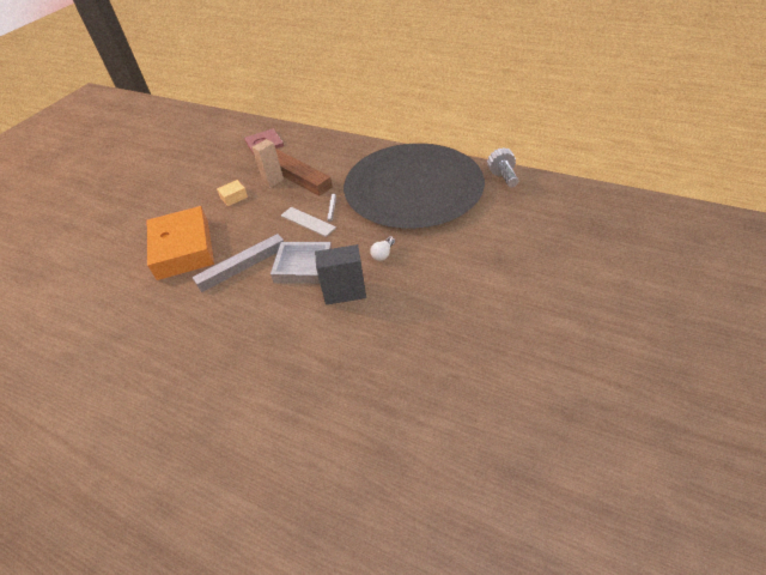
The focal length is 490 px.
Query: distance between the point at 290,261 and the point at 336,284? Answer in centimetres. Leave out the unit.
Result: 12.4
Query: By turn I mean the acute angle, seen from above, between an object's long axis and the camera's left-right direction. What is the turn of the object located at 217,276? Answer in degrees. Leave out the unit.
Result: 37
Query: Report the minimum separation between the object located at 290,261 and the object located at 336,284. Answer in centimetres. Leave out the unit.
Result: 0.9
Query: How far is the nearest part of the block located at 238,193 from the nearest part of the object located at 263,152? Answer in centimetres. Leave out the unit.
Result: 4.1
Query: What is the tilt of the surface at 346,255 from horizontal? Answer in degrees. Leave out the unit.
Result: 0
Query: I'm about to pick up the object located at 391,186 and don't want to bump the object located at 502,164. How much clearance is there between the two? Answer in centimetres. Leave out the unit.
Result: 1.3
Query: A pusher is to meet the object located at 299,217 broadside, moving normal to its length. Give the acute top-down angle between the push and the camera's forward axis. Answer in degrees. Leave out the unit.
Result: 36
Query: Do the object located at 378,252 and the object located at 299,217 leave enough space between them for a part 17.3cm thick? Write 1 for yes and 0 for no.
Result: 0
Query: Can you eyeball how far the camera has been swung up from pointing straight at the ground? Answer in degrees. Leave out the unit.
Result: 42
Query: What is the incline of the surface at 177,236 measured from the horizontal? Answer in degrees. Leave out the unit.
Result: 0
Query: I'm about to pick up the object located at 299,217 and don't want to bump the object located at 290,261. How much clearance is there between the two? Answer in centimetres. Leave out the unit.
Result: 3.3
